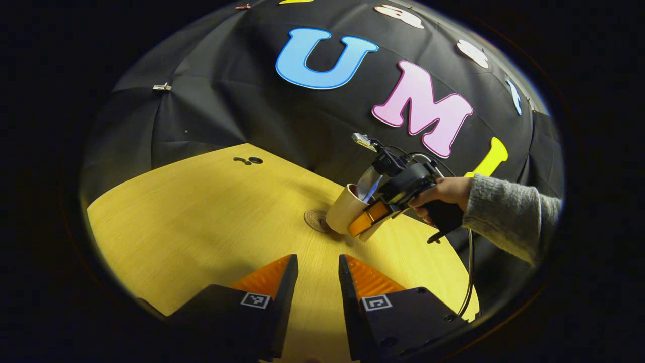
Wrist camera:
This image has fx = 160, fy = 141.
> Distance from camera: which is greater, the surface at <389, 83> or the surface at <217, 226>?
the surface at <389, 83>
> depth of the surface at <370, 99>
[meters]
about 0.444 metres
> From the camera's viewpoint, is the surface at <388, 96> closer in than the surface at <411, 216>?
yes
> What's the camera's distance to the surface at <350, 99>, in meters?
about 0.457 metres
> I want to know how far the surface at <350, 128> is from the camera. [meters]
about 0.521 metres
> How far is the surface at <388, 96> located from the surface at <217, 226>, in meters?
about 0.618 metres
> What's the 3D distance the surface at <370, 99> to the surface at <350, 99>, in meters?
about 0.066 metres
